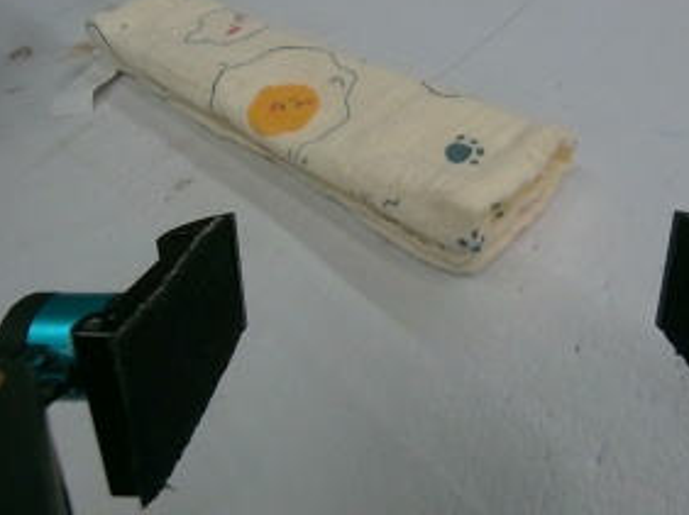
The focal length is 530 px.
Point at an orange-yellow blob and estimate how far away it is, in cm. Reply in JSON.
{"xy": [287, 106], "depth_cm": 23.6}
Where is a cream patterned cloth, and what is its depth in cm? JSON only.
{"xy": [443, 169], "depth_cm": 18.4}
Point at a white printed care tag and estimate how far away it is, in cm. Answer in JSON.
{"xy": [74, 103], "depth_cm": 31.7}
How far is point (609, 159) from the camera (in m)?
0.22
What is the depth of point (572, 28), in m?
0.28
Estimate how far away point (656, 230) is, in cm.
19.0
